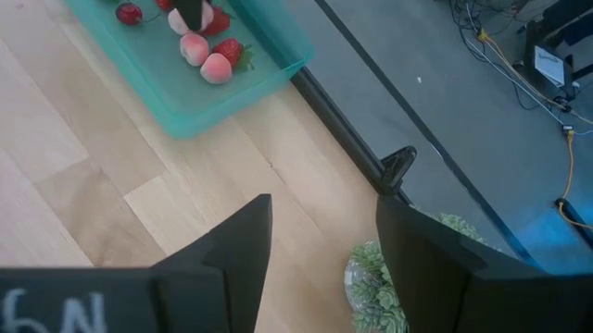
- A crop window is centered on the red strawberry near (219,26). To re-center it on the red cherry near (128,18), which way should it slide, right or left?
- Left.
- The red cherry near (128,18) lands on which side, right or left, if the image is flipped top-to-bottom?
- Left.
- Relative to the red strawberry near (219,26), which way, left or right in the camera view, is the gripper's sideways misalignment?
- Right.
